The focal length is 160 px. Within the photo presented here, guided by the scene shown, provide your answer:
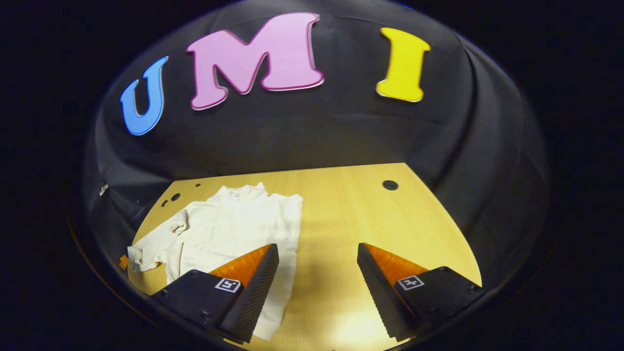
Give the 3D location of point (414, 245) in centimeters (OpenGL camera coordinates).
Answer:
(22.0, -16.3, -25.8)

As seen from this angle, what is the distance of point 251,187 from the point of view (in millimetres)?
479

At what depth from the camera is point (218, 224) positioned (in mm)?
334

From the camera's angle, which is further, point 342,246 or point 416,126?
point 416,126

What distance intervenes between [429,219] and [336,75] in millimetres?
469

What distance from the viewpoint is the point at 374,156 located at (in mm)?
503

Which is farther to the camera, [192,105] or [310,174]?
[310,174]

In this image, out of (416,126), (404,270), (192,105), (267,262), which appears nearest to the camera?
(404,270)

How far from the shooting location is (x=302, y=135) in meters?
0.43

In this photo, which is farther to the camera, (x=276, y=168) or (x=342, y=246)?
(x=276, y=168)

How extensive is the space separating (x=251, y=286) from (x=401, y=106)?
0.53 m

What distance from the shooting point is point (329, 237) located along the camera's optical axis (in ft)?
1.04

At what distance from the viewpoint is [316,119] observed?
391mm

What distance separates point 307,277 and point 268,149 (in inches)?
15.92

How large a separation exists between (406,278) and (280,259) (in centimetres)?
25.3

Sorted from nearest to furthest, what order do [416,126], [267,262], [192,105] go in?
[267,262] < [192,105] < [416,126]

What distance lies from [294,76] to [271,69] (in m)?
0.06

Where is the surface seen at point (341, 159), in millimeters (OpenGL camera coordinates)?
(95, 77, -511)

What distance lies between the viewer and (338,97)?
0.34 meters

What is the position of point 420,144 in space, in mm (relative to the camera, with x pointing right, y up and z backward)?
(391, 147, -456)

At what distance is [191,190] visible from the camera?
492mm

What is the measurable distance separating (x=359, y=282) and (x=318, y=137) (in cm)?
42.4

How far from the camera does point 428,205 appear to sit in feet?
1.12
